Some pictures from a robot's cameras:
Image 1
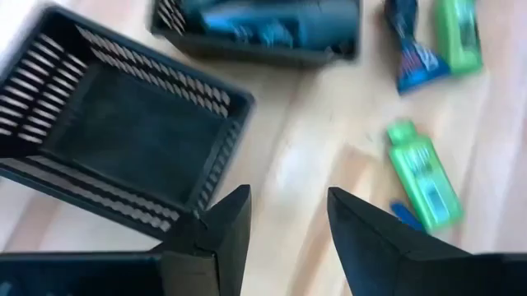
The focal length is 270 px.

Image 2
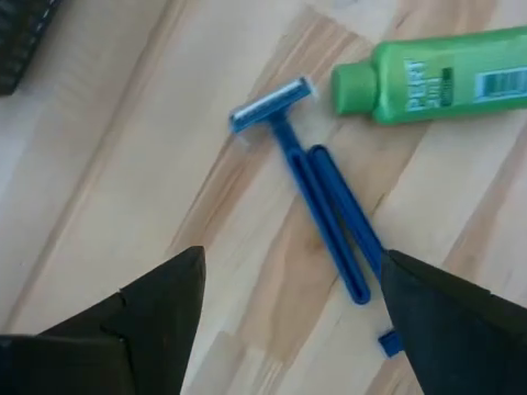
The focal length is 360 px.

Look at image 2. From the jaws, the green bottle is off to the right as seen in the photo.
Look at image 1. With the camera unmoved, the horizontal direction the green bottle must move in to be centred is left.
